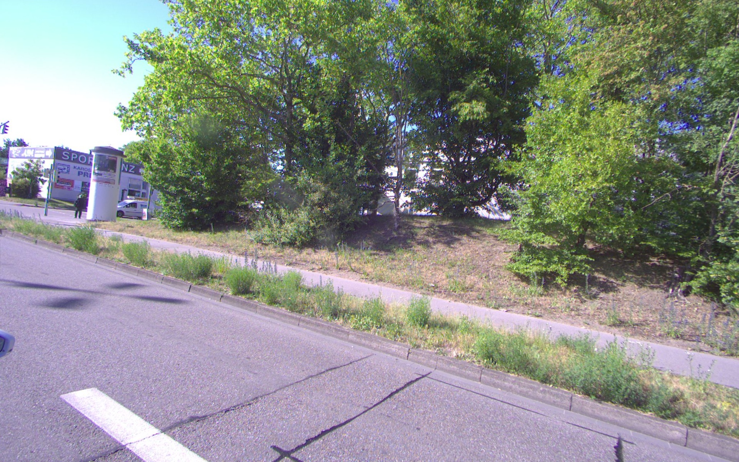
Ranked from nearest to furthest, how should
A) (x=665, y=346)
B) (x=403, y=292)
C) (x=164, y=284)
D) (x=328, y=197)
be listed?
(x=665, y=346) → (x=164, y=284) → (x=403, y=292) → (x=328, y=197)

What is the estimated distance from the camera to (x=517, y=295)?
30.8 feet

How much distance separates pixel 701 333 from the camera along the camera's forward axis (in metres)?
7.05

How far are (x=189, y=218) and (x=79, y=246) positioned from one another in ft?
21.4

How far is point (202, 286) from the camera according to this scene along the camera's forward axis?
7.83 metres

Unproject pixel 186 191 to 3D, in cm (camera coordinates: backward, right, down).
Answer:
(-1618, -788, -206)

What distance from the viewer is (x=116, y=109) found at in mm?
23789

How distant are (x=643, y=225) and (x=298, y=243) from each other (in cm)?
1035

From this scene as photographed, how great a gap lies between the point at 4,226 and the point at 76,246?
6.47 m

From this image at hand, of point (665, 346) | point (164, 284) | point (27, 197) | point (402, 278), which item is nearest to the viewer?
point (665, 346)

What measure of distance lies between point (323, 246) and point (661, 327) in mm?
9888

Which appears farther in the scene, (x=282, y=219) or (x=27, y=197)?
(x=27, y=197)

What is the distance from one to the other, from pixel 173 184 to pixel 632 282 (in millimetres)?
17390

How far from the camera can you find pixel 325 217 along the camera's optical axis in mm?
13782

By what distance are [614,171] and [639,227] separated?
53.9 inches

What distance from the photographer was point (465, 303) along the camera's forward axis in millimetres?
9084

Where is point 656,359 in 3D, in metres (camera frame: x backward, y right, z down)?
(-5.26, 3.96, 1.58)

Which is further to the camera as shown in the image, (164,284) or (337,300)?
(164,284)

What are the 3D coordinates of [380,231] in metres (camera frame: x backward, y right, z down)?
(-14.55, 0.35, -0.36)

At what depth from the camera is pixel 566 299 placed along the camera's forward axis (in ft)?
29.5

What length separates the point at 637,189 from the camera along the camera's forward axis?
30.5 feet

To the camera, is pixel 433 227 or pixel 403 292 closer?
pixel 403 292

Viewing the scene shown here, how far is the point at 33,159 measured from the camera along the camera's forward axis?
48.3 meters
